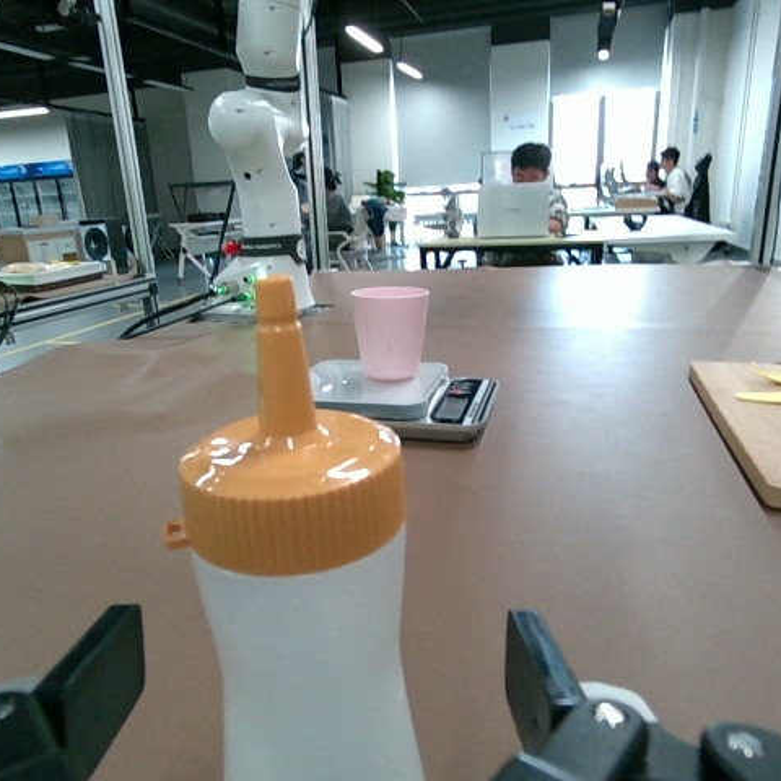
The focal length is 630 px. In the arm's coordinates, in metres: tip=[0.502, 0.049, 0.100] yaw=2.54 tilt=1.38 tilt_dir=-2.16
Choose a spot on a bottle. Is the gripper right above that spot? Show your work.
Bottle: at (290, 527)
Spot straight below the gripper: (330, 622)
Error right in the picture ≈ -0.002 m
Error up in the picture ≈ -0.027 m, ignoring height (the point only appears above the landing spot because of the viewpoint)
Picture right, in the arm's axes = (cos(yaw), sin(yaw)) = (cos(2.54), sin(2.54)) = (-0.824, 0.566)
Picture up, in the arm's axes = (-sin(yaw), cos(yaw)) = (-0.566, -0.824)
Move = error right * picture right + error up * picture up = -0.002 * (-0.824, 0.566) + (-0.027) * (-0.566, -0.824) = (0.017, 0.021) m
New position = tip + move = (0.502, 0.049) + (0.017, 0.021) = (0.519, 0.070) m
Distance to move = sqrt(0.017^2 + 0.021^2) = 0.027 m
Lined up (within 0.02 m)? 0.027 >= 0.02, so no
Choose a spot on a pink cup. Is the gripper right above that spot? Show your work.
Pink cup: at (388, 313)
Spot straight below the gripper: (330, 622)
Error right in the picture ≈ 0.032 m
Error up in the picture ≈ 0.441 m
Picture right, in the arm's axes = (cos(yaw), sin(yaw)) = (cos(2.54), sin(2.54)) = (-0.824, 0.566)
Picture up, in the arm's axes = (-sin(yaw), cos(yaw)) = (-0.566, -0.824)
Move = error right * picture right + error up * picture up = 0.032 * (-0.824, 0.566) + 0.441 * (-0.566, -0.824) = (-0.276, -0.345) m
New position = tip + move = (0.502, 0.049) + (-0.276, -0.345) = (0.226, -0.296) m
Distance to move = sqrt((-0.276)^2 + (-0.345)^2) = 0.442 m
Lined up (within 0.02 m)? 0.442 >= 0.02, so no
